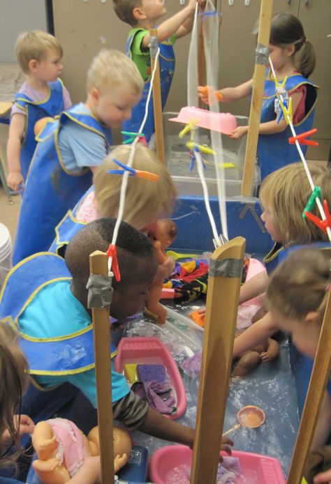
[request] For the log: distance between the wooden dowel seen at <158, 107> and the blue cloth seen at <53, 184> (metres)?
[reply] Approximately 0.45 m
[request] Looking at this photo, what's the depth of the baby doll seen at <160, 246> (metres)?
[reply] Approximately 2.24 m
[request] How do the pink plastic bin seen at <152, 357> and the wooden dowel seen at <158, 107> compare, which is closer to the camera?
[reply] The pink plastic bin
